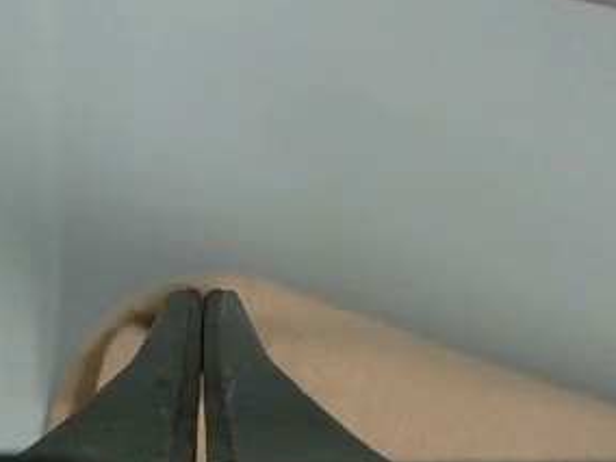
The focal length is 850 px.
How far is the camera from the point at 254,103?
0.26 m

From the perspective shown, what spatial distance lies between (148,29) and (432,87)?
0.339ft

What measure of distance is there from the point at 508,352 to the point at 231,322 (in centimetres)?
19.1

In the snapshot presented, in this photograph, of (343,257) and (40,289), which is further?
(343,257)

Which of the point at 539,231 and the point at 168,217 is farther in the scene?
the point at 539,231

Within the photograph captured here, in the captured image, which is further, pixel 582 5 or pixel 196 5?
pixel 582 5

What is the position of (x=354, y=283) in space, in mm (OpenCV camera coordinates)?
(14, 16, 270)

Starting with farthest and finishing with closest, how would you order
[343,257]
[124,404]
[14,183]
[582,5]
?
1. [582,5]
2. [343,257]
3. [14,183]
4. [124,404]

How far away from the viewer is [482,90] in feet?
1.01

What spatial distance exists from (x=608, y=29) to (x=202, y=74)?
0.18 m

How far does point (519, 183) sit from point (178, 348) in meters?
0.22

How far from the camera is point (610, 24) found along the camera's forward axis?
1.137ft

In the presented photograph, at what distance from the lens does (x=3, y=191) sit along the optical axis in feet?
0.71

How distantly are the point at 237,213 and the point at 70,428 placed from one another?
168mm

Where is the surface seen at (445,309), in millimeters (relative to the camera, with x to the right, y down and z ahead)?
(44, 25, 287)

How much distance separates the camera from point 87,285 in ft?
0.74

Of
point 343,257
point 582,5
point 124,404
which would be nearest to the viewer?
point 124,404

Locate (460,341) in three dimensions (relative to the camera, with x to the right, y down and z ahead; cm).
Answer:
(5.0, 3.6, 28.8)

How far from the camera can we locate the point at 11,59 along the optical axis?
22.3 centimetres

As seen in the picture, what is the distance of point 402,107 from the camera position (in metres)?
0.29

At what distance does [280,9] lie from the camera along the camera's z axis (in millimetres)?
269

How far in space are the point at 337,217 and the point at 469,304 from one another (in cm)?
5.8

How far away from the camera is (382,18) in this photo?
0.29 metres
